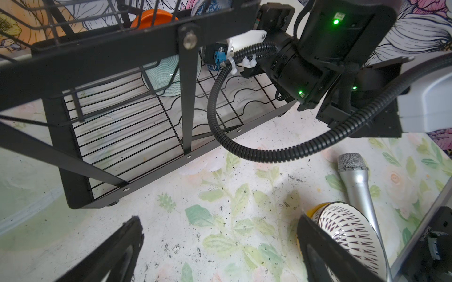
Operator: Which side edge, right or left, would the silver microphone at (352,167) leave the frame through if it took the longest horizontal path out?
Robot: left
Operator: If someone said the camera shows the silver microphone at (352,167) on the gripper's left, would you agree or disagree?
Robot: disagree
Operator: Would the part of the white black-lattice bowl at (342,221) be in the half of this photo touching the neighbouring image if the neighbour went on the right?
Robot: yes
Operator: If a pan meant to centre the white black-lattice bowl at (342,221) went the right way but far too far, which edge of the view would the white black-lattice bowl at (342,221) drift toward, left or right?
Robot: left
